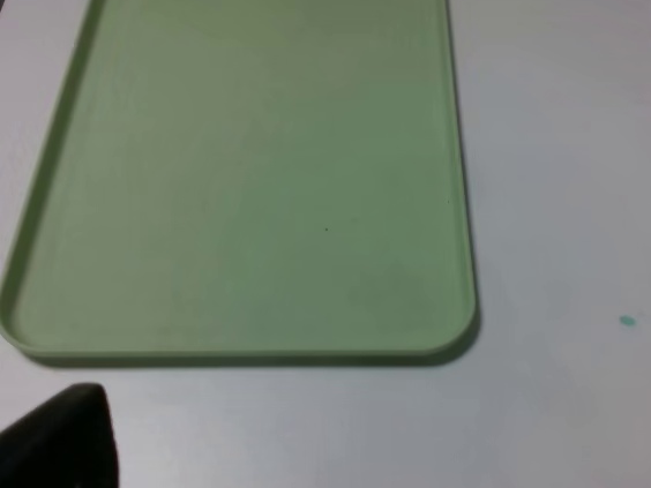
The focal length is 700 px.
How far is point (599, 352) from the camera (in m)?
0.37
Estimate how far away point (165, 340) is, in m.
0.36
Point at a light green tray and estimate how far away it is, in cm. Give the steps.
Position in the image: (247, 193)
Endpoints: (38, 166), (461, 166)
Span in the image = 461 - 38 = 423 px
Actual span ~ 25.3 cm
Depth = focal length * actual span / span in the image = 700 * 25.3 / 423 = 41.9 cm
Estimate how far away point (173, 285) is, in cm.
38.4
